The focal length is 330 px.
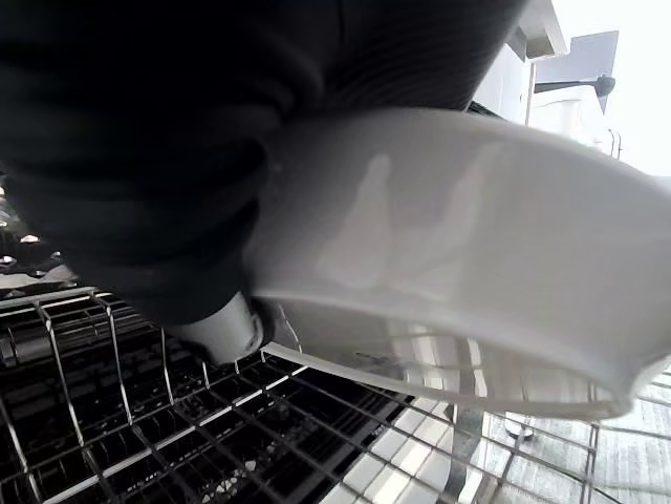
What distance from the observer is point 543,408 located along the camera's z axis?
0.401ft

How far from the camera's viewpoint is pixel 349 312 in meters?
0.077

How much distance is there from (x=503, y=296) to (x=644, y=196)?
0.031 meters

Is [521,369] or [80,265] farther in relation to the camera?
[521,369]

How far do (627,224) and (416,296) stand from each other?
0.136ft

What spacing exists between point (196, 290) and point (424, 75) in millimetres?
60

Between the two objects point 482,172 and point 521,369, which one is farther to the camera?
point 521,369

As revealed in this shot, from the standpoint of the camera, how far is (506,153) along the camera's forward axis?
62 mm

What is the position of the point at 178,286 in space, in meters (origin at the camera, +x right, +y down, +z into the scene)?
(-0.025, 0.003, 0.060)

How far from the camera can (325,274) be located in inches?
2.90

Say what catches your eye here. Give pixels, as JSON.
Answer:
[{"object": "plate", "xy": [440, 273]}]

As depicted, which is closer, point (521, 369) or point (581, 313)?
point (581, 313)

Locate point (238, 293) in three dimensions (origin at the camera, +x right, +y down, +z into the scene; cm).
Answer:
(-1.8, 0.6, 7.3)

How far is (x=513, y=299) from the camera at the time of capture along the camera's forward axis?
6.7 centimetres

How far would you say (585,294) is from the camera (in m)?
0.067

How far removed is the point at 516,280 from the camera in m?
0.066

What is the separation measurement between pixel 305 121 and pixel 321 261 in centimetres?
2.9

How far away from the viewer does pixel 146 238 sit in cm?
5.2
